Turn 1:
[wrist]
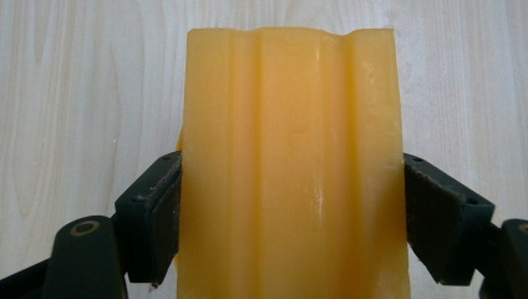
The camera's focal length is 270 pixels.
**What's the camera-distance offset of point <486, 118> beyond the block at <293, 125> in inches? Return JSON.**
{"result_in": 3.8}

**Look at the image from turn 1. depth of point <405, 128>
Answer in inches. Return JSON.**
{"result_in": 6.9}

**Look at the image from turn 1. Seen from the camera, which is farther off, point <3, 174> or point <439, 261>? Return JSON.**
{"result": "point <3, 174>"}

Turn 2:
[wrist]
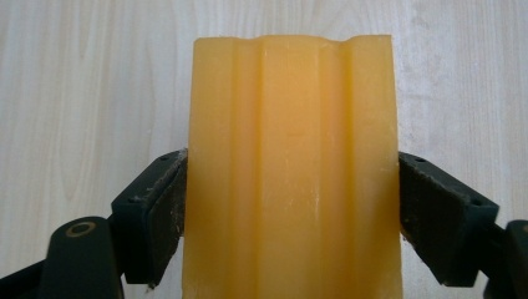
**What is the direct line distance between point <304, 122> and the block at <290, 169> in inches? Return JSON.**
{"result_in": 0.6}

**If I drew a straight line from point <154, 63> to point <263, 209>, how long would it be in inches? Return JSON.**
{"result_in": 6.3}

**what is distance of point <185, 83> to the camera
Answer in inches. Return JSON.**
{"result_in": 7.4}

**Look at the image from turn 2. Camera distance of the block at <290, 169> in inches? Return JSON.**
{"result_in": 3.1}

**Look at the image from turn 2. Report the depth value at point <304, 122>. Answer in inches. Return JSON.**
{"result_in": 3.2}

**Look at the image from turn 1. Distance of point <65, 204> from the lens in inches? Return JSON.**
{"result_in": 6.6}

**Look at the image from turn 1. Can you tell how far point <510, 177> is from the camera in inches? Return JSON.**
{"result_in": 6.8}

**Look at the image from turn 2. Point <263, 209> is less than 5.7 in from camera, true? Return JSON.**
{"result": true}

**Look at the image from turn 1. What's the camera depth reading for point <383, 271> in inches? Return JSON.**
{"result_in": 3.0}

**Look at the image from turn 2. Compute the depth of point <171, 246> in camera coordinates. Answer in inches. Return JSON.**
{"result_in": 3.1}

